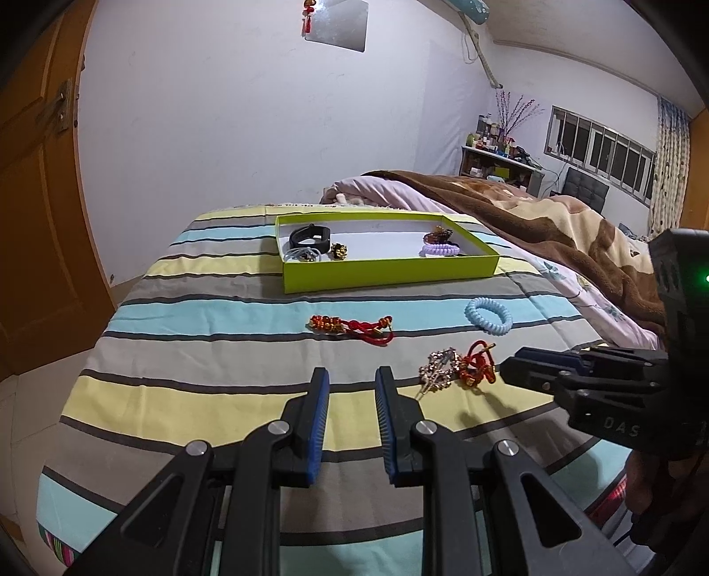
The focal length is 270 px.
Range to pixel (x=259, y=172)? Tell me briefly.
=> 117.9 cm or so.
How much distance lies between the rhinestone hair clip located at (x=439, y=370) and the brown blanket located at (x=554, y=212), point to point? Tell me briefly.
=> approx 83.5 cm
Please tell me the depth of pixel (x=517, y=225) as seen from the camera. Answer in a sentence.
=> It's 67.4 cm away.
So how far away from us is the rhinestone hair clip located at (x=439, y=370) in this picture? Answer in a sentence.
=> That's 20.1 cm.
